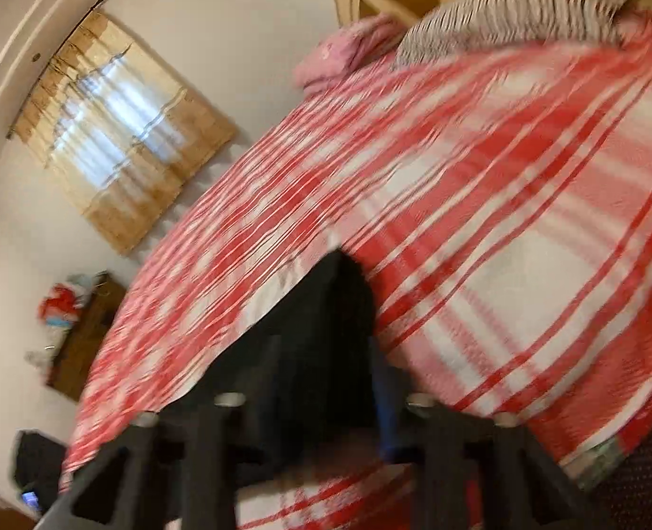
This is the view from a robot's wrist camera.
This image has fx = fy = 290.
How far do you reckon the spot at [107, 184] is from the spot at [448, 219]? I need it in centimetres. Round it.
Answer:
~272 cm.
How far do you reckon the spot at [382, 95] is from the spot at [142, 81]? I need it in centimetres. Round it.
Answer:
~220 cm.
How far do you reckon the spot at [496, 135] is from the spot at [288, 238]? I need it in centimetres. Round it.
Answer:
~27 cm.
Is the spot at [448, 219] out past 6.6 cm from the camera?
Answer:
Yes.
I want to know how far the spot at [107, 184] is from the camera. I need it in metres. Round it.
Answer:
~1.93 m.
